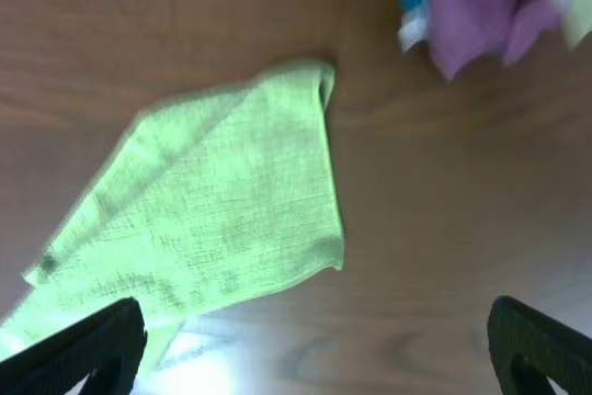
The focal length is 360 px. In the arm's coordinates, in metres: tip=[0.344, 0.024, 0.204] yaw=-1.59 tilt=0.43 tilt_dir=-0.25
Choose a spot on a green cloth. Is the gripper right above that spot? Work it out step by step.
Green cloth: pixel (200, 228)
Spot straight below the gripper: (285, 232)
Gap right in the image: about -0.072 m
Gap up in the image: about 0.004 m
Image right, in the arm's axes = (cos(yaw), sin(yaw)) = (cos(-1.59), sin(-1.59)) = (-0.019, -1.000)
Image up, in the arm's axes = (-sin(yaw), cos(yaw)) = (1.000, -0.019)
Move = gap right * image right + gap up * image up = -0.072 * (-0.019, -1.000) + 0.004 * (1.000, -0.019) = (0.005, 0.072) m
Target = tip + move = (0.344, 0.024) + (0.005, 0.072) = (0.349, 0.096) m
Length of the move = sqrt(0.005^2 + 0.072^2) = 0.072 m
Lined up (within 0.02 m)? 0.072 >= 0.02, so no
